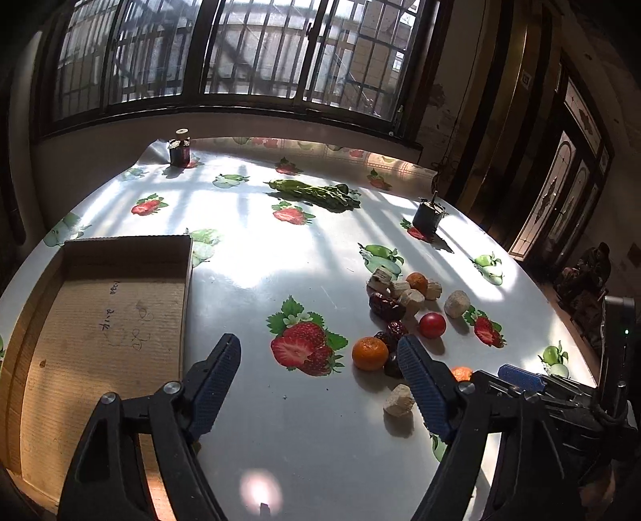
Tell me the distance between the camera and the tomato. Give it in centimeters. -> 25.2
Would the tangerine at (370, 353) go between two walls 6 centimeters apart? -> yes
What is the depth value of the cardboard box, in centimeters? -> 21.5
